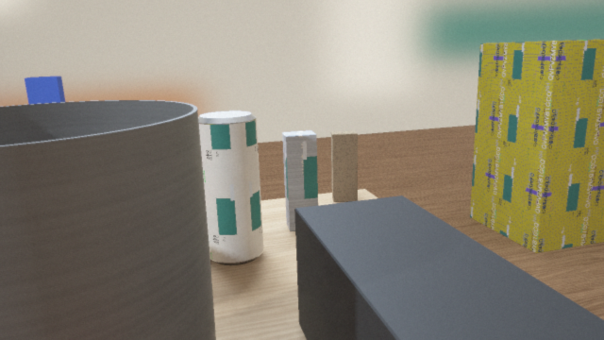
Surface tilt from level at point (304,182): 90 deg
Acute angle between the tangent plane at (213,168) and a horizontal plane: 90 deg
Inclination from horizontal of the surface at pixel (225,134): 90 deg
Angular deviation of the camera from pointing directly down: 76 deg
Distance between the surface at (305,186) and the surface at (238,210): 10.1 centimetres
